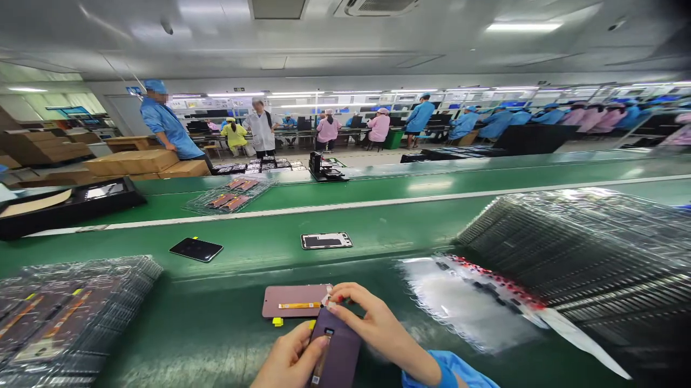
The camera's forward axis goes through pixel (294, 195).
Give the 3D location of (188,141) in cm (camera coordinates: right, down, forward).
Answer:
(-140.6, -94.4, 225.4)

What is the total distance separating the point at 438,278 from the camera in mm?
410

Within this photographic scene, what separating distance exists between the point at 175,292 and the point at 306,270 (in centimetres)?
32.5

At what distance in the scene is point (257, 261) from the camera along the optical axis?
19.54 inches

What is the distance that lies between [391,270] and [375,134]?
478.4 cm

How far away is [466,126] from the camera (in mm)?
4508

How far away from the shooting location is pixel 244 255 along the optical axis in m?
0.523

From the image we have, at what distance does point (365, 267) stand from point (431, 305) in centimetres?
15.3

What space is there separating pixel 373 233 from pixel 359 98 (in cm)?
481.2

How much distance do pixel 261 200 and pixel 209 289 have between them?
506mm

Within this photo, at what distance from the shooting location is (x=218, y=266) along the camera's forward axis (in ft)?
1.592

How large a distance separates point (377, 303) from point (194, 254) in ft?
1.725

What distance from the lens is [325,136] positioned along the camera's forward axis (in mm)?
3733

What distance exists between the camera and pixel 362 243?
1.822 feet

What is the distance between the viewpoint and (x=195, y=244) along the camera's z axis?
572 mm

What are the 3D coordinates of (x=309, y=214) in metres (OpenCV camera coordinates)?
(0.062, 0.105, 0.711)

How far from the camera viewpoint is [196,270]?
1.558 feet

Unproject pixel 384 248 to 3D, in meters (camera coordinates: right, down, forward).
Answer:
(0.279, 0.219, 0.528)
